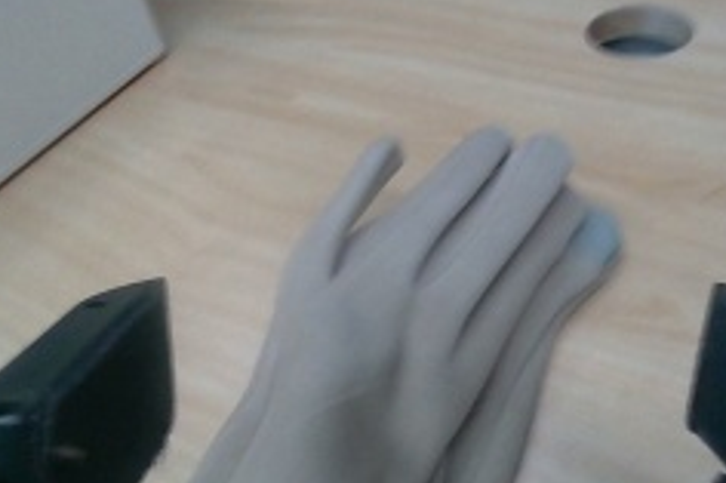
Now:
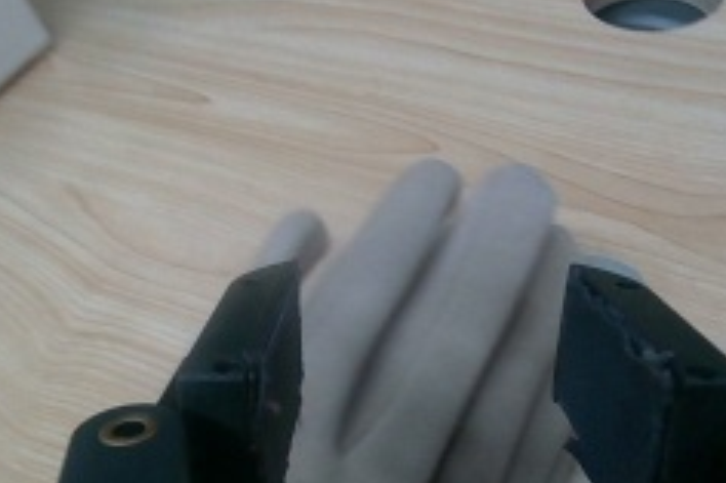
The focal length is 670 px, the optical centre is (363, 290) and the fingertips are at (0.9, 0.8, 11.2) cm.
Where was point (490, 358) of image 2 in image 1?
[522, 242]
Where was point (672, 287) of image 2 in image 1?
[639, 225]
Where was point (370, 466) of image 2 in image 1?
[433, 300]
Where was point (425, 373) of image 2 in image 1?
[479, 245]
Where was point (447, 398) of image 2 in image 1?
[490, 264]
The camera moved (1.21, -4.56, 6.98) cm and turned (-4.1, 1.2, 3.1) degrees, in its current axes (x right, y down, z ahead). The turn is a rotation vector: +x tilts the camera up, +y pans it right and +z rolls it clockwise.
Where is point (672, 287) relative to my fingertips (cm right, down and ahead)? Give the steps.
Same point in image 1: (639, 225)
Lens distortion: small
Corrected for the turn = (639, 225) rotated by (4.1, -1.2, -3.1) degrees = (620, 162)
Parallax in y = 162 − 287 = -125 px
Pixels from centre = 162 − 290 = -128 px
Depth = (focal length × move down − pixels from centre × move ahead) / parallax = (670 × (-4.56) − (-128) × 6.98) / (-125) = (-3055.2 − (-893.44)) / (-125) = -2161.76 / (-125) = 17.3 cm
Right of the camera = (x − centre x) × depth / focal length = (672 − 363) × 17.3 / 670 = 8.0 cm
Down from the camera = (y − centre y) × depth / focal length = (287 − 290) × 17.3 / 670 = -0.1 cm
Offset = (right, down, depth) − fingertips = (8.0, -0.1, 17.3) − (0.9, 0.8, 11.2) = (7.1, -0.9, 6.1) cm
Between the fingers? no
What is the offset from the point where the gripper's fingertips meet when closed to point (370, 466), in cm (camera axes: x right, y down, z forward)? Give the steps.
Same point in image 1: (433, 300)
Lens distortion: small
Corrected for the turn = (433, 300) rotated by (4.1, -1.2, -3.1) degrees = (418, 249)
Parallax in y = 249 − 466 = -217 px
Pixels from centre = 249 − 290 = -41 px
Depth = (focal length × move down − pixels from centre × move ahead) / parallax = (670 × (-4.56) − (-41) × 6.98) / (-217) = (-3055.2 − (-286.18)) / (-217) = -2769.02 / (-217) = 12.8 cm
Right of the camera = (x − centre x) × depth / focal length = (370 − 363) × 12.8 / 670 = 0.1 cm
Down from the camera = (y − centre y) × depth / focal length = (466 − 290) × 12.8 / 670 = 3.4 cm
Offset = (right, down, depth) − fingertips = (0.1, 3.4, 12.8) − (0.9, 0.8, 11.2) = (-0.8, 2.6, 1.6) cm
Between the fingers? no
